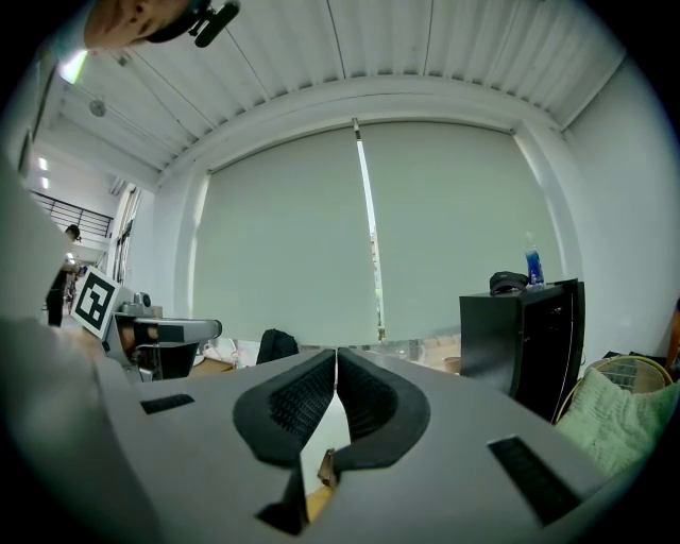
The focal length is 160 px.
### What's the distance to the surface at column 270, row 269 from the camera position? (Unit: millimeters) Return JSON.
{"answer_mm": 1149}

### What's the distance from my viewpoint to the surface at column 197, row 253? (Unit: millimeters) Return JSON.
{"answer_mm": 1344}

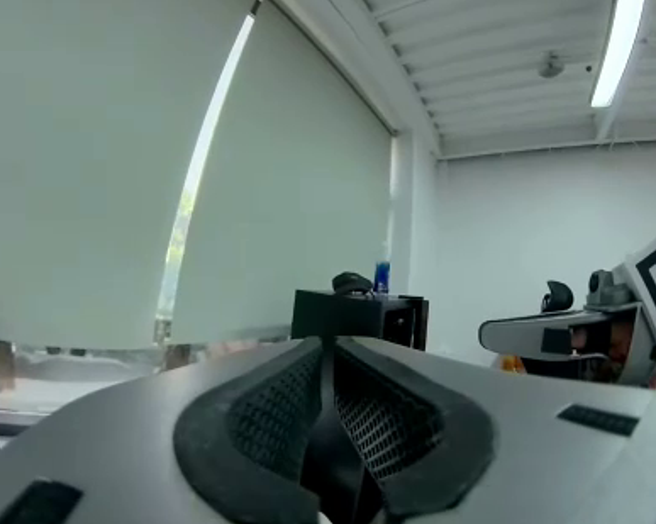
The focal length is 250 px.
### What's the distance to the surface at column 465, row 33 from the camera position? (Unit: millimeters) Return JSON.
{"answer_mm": 1316}

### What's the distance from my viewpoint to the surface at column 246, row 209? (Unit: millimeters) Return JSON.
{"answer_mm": 1068}

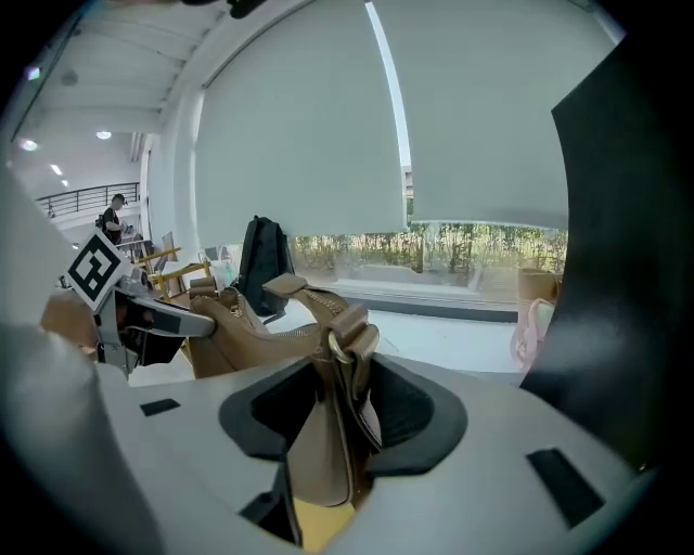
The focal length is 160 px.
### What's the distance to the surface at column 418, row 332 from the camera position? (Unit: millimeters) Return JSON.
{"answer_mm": 564}

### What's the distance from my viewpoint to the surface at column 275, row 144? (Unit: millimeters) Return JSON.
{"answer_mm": 675}

